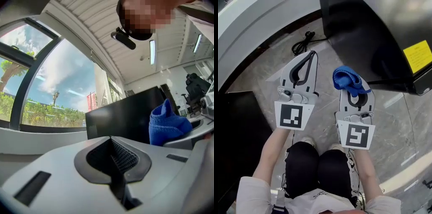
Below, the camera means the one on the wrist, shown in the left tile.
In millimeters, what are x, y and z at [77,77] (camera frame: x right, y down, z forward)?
(-494, -483, 952)

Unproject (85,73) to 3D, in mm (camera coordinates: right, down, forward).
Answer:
(-428, -670, 1128)

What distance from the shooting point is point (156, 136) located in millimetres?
85

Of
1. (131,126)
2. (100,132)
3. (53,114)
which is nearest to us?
(131,126)

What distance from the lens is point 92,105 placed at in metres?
1.188

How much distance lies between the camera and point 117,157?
0.085m

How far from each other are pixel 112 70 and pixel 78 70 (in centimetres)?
145.8

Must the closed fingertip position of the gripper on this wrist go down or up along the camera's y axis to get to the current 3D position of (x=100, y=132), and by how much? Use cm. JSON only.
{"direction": "down", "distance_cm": 5.8}

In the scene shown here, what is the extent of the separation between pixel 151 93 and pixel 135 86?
140.86 inches

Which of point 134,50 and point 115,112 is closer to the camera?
point 115,112

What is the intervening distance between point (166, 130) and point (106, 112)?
0.695ft

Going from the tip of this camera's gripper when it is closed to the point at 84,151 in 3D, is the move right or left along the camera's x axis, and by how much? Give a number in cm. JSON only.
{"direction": "left", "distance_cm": 3.9}

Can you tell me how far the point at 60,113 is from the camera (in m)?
0.660

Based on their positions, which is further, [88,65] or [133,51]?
[133,51]

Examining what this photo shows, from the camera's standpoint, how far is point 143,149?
2.37 inches

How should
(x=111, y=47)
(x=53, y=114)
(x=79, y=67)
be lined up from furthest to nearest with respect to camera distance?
(x=111, y=47), (x=79, y=67), (x=53, y=114)

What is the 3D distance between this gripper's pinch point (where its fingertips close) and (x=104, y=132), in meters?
0.150

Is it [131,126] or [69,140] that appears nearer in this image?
[131,126]

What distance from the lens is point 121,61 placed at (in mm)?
2303

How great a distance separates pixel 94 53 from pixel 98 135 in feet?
5.863

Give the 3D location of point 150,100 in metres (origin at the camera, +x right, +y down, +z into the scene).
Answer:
(0.142, -0.022, 0.180)

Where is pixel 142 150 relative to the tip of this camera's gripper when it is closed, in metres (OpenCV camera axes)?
(0.028, -0.001, -0.051)

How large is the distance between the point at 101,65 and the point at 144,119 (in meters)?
1.915

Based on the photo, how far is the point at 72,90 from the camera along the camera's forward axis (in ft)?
2.789

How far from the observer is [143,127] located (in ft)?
0.576

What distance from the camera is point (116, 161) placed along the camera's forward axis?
85mm

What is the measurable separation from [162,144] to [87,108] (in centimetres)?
107.4
